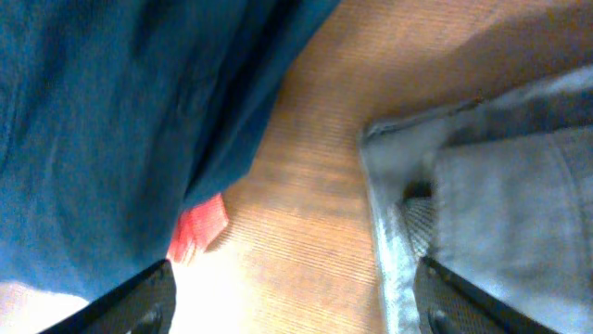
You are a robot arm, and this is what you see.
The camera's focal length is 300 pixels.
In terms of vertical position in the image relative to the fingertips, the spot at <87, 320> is further down.
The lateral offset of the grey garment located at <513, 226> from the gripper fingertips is 8.3 centimetres right.
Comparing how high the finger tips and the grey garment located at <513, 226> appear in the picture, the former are lower.
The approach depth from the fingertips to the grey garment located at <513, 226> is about 2.1 centimetres.
